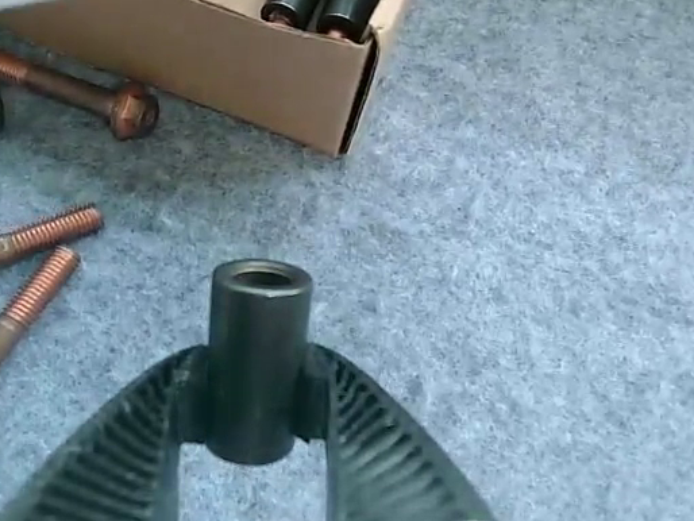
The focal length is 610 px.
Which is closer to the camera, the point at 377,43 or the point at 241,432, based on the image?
the point at 241,432

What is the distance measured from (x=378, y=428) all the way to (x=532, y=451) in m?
0.117

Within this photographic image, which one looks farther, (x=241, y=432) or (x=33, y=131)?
(x=33, y=131)

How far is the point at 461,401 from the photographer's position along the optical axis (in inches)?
7.88

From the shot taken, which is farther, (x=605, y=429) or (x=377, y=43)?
(x=605, y=429)

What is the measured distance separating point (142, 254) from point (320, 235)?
6.2cm

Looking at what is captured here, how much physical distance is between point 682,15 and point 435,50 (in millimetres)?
115

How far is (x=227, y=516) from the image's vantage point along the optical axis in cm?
17.9

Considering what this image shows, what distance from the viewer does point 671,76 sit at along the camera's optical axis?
258 mm

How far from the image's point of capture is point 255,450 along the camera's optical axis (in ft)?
0.383

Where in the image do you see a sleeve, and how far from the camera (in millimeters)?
(258, 347), 111 millimeters

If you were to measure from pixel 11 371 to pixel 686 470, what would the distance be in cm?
21.6

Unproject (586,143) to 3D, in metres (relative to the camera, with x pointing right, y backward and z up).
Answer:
(0.093, -0.241, 0.045)

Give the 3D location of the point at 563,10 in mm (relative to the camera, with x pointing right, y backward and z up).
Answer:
(93, -264, 107)

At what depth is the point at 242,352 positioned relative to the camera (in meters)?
0.111

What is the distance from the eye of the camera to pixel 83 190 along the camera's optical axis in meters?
0.212

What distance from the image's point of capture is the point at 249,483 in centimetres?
18.3

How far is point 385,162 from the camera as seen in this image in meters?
0.228
